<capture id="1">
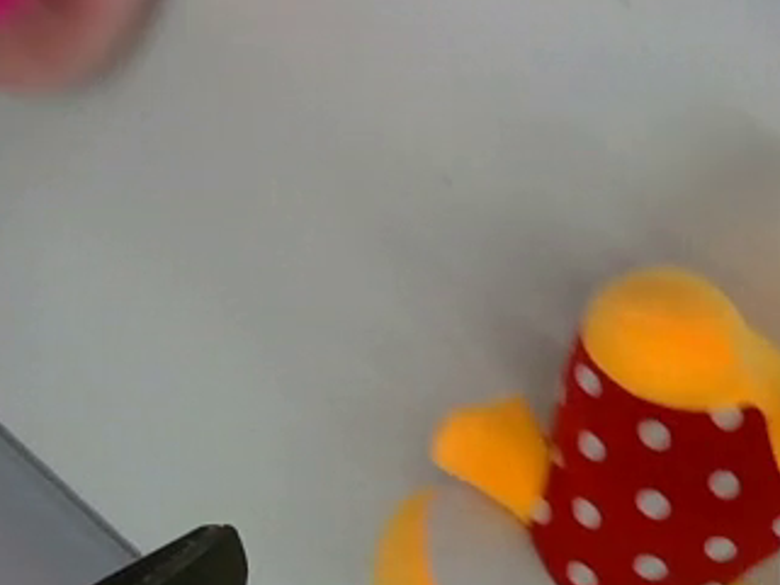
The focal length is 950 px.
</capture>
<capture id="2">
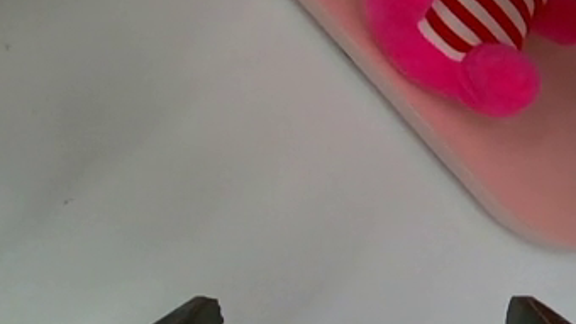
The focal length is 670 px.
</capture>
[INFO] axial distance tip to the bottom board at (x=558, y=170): 8 inches
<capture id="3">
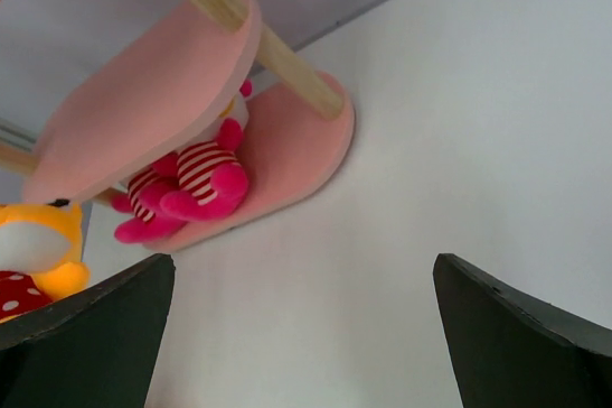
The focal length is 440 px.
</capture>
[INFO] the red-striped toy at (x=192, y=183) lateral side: left
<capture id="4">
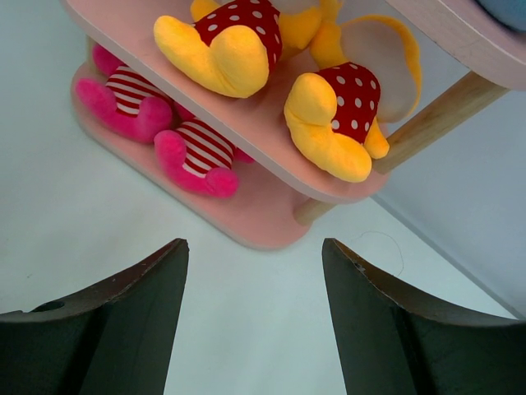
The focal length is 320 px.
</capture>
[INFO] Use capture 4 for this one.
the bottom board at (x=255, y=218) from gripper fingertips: 12 inches
